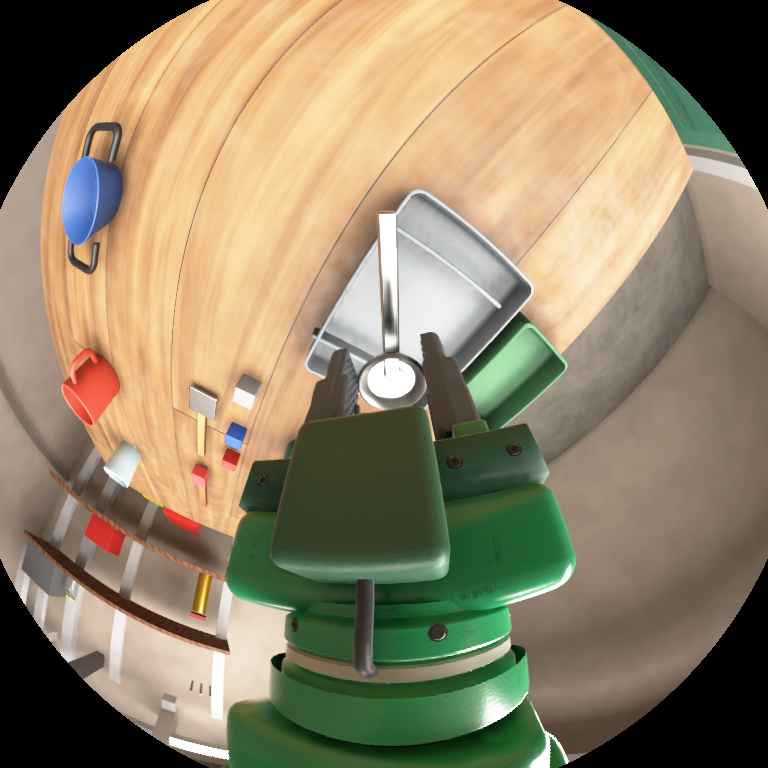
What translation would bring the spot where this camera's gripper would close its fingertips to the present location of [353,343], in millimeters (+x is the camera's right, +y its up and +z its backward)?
(-32, 24, -84)

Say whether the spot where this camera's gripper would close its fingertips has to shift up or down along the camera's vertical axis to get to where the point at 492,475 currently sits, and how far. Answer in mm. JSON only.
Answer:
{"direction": "down", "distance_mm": 39}

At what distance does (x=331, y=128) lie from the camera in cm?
12.0

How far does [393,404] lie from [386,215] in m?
0.115

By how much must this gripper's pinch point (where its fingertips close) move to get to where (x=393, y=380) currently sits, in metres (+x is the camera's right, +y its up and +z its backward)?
(0.004, -0.013, -0.007)

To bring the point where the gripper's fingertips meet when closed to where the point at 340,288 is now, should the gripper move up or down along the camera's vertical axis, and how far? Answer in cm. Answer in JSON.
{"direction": "up", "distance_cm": 6.8}

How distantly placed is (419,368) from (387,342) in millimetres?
24

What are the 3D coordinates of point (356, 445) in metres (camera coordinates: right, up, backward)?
(-0.006, -0.013, -0.051)

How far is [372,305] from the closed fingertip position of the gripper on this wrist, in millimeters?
81

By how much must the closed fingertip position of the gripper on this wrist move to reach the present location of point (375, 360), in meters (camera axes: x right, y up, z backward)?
(-0.007, -0.002, 0.011)

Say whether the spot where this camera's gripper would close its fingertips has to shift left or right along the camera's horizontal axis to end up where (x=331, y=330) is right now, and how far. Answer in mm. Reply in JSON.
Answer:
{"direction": "left", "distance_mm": 52}

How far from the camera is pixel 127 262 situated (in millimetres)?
159

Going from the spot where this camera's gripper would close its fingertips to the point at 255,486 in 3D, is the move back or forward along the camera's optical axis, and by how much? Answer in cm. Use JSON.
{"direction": "back", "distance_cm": 8.5}

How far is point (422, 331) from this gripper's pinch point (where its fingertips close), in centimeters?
9.1

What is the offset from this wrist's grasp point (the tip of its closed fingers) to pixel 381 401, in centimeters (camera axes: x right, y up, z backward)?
(-0.4, -2.7, -1.1)

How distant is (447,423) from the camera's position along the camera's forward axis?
0.297 ft

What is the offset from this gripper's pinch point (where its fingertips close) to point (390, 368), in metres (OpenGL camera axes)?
(0.002, -0.006, 0.001)

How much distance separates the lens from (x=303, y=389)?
28.1 centimetres

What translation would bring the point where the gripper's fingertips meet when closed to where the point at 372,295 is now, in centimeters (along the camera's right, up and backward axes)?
(-1.2, 6.1, -5.4)
